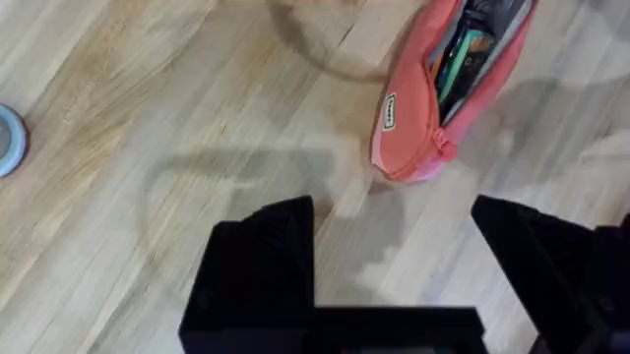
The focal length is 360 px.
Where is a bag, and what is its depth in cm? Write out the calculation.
Pixel: (427, 116)
Edges: (398, 62), (490, 101)
Apparent size = sqrt((490 - 398)^2 + (101 - 62)^2) = 100 px
True size ≈ 9.6 cm
Distance from the camera = focal length * true size / apparent size = 360 * 9.6 / 100 = 34.6 cm
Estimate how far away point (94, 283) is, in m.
0.365
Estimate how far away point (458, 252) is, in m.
0.415
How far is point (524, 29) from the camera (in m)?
0.343
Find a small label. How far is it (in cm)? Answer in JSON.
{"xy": [390, 101], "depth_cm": 36.9}
